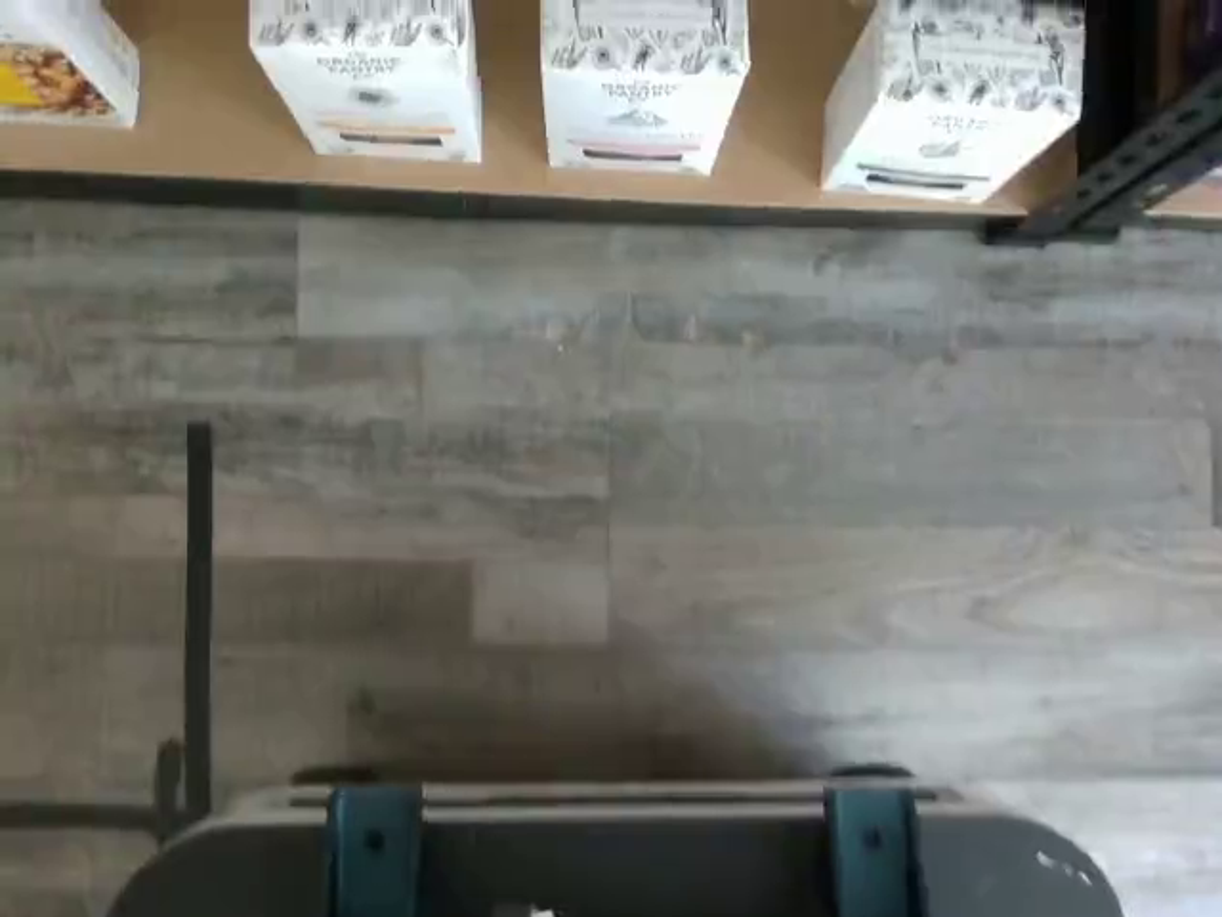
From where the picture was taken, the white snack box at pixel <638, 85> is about 0.689 meters away.
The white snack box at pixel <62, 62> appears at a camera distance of 0.739 meters.
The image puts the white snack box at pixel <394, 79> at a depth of 0.709 meters.
